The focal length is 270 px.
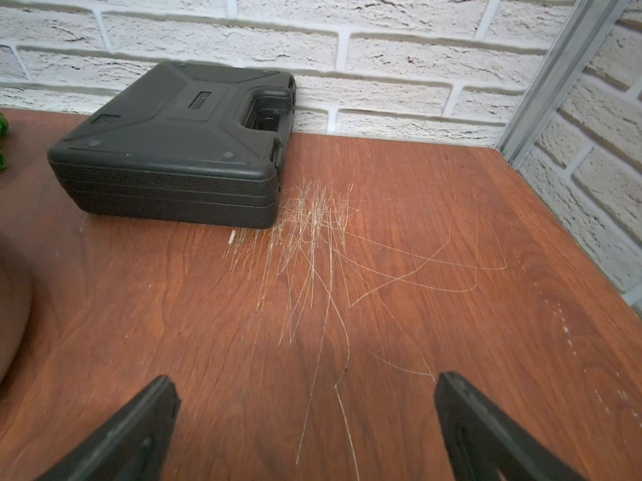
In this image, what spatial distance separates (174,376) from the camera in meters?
0.16

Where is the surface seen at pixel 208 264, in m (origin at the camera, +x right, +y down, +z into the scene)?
(-0.091, 0.018, 0.214)

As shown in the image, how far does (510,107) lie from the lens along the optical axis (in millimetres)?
408

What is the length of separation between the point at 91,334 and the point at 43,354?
0.083 ft

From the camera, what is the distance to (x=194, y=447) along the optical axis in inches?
5.49

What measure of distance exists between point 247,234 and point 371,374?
143 millimetres

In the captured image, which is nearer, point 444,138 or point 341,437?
point 341,437

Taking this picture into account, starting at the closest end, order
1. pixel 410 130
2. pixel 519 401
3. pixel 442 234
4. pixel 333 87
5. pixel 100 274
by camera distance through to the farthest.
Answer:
pixel 519 401
pixel 100 274
pixel 442 234
pixel 333 87
pixel 410 130

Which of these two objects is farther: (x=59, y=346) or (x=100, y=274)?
(x=100, y=274)

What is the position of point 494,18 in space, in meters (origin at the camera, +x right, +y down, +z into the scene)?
(0.211, -0.253, 0.337)

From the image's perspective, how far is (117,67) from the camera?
1.149ft

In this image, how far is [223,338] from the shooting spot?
7.02 inches

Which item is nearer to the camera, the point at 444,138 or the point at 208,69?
the point at 208,69

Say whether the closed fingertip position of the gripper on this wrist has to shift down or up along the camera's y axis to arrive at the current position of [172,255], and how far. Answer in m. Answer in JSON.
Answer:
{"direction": "up", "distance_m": 0.038}

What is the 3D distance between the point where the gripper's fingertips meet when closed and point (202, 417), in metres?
0.09

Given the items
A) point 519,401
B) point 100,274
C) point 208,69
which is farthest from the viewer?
point 208,69

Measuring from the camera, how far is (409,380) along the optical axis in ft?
0.57

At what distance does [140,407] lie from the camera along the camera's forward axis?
0.251 feet

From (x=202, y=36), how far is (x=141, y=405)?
39.1cm

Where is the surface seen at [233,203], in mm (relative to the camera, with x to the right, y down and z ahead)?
(-74, -29, 223)

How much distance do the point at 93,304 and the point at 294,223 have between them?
0.16 m

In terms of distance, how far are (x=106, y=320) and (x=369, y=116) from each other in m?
0.39

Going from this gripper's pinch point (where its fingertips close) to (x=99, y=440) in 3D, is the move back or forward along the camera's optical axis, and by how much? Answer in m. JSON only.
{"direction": "back", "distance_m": 0.031}

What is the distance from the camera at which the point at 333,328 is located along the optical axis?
192 millimetres

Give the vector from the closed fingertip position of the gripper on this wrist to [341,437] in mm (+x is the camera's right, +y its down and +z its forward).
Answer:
(15, 52, 55)

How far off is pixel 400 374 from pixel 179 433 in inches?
5.17

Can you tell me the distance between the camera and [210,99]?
0.876 feet
